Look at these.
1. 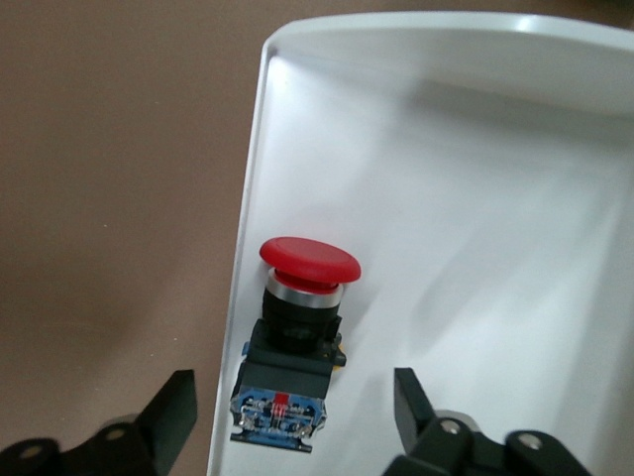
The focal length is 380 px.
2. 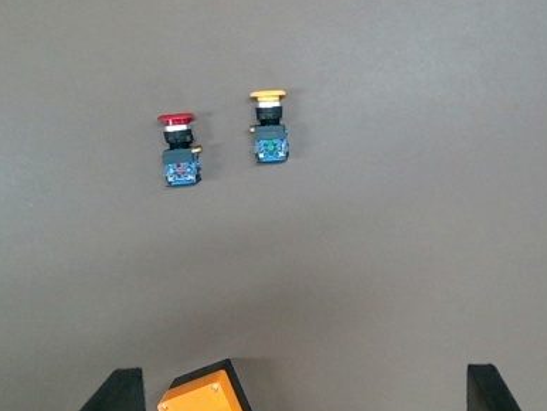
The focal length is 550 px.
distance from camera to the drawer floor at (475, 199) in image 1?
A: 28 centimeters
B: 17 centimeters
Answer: B: 17 centimeters
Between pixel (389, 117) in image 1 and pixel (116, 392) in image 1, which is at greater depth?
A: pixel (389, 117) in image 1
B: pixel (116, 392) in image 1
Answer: B: pixel (116, 392) in image 1
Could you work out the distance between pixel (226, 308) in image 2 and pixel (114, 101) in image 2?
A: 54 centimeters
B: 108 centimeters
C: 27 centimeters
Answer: C: 27 centimeters
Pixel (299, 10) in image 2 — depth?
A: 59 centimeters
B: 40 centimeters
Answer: A: 59 centimeters
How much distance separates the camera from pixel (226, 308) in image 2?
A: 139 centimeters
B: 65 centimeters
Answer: B: 65 centimeters
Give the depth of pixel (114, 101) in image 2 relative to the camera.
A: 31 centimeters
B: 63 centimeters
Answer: B: 63 centimeters
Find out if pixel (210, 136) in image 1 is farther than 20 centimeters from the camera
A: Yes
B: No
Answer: A: Yes
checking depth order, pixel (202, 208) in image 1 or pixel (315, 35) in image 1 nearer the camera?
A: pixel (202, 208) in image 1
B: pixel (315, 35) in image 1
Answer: B: pixel (315, 35) in image 1
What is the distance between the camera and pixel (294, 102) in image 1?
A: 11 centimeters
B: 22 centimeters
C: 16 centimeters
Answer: C: 16 centimeters
